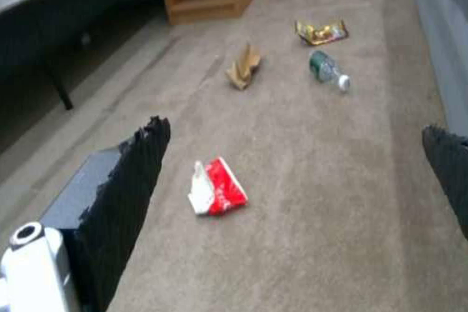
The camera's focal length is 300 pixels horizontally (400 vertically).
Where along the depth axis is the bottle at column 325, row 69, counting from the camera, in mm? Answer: 923 mm
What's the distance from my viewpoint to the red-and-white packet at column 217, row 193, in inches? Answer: 26.7 in
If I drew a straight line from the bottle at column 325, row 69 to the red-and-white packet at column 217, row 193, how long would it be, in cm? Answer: 45.1 cm
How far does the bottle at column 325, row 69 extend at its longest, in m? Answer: 0.153 m
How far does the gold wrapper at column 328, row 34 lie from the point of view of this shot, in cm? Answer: 115.9 cm
